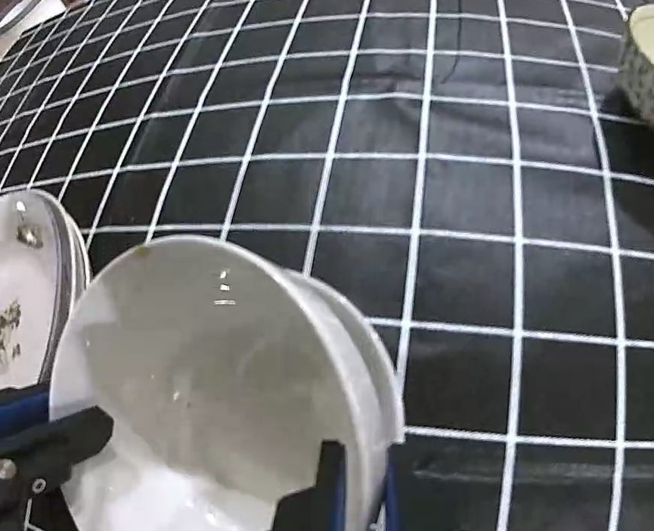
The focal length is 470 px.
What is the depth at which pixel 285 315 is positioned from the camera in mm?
134

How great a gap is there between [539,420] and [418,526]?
0.378 feet

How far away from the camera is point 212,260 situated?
0.409 ft

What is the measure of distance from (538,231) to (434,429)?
0.106 m

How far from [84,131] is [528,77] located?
1.050 ft

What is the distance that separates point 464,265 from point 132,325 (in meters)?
0.143

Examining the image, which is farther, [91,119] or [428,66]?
[91,119]

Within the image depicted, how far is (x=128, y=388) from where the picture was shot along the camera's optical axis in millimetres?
142

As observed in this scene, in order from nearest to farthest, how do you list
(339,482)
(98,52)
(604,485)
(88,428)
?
1. (339,482)
2. (88,428)
3. (604,485)
4. (98,52)

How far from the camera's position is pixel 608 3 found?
0.900 feet

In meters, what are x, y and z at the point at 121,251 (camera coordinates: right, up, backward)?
(-0.122, 0.011, -0.256)

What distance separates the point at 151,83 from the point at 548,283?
0.310 m

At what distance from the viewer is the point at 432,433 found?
0.177 m

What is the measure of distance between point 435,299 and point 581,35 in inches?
9.02

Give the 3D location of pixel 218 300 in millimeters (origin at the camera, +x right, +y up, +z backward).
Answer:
(-33, -10, -136)

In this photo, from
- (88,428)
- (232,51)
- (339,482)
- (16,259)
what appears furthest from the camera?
(232,51)

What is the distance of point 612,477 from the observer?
15.0 cm

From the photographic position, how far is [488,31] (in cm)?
27.5

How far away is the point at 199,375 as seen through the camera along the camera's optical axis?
14.8 cm

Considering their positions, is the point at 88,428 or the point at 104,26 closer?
the point at 88,428

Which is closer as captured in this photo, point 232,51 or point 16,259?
point 16,259

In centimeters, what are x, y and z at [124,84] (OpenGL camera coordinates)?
(-16.7, 15.3, -33.6)

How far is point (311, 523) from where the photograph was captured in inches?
3.14
